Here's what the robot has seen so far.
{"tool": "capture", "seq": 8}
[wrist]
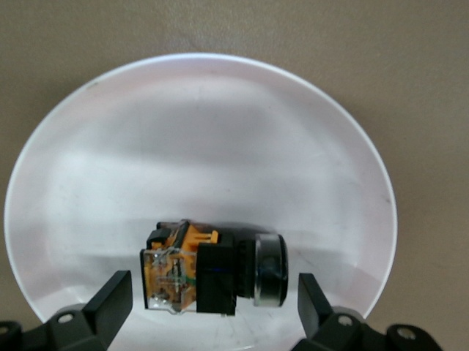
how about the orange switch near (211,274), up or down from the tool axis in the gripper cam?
up
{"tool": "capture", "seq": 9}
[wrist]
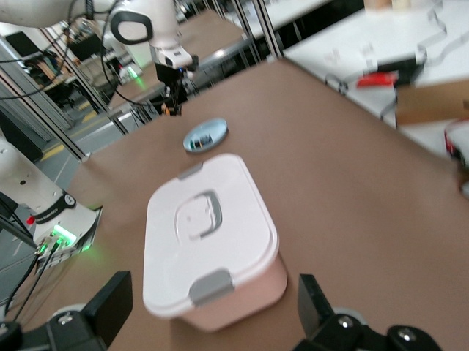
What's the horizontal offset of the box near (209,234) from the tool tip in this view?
left: 3.2 centimeters
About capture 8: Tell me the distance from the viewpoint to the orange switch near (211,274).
around 12.8 centimeters
